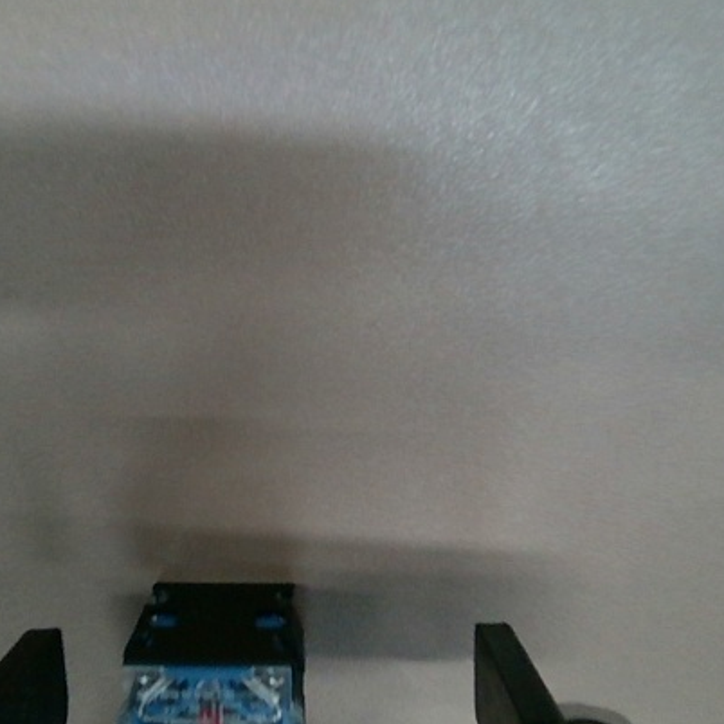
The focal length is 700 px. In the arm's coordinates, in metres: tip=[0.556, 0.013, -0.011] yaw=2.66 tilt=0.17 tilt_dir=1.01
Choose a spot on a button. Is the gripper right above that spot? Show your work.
Button: at (209, 696)
Going straight down, the gripper lands at: (270, 638)
Gap right in the picture ≈ -0.010 m
Gap up in the picture ≈ 0.012 m (as if seen from straight overhead; perspective puts the point's pixel below the landing spot)
Picture right, in the arm's axes = (cos(yaw), sin(yaw)) = (cos(2.66), sin(2.66)) = (-0.886, 0.463)
Picture up, in the arm's axes = (-sin(yaw), cos(yaw)) = (-0.463, -0.886)
Move = gap right * picture right + gap up * picture up = -0.010 * (-0.886, 0.463) + 0.012 * (-0.463, -0.886) = (0.003, -0.015) m
Goal = tip + move = (0.556, 0.013) + (0.003, -0.015) = (0.559, -0.002) m
Length of the move = sqrt(0.003^2 + (-0.015)^2) = 0.015 m
Lined up (within 0.02 m)? 0.015 < 0.02, so yes
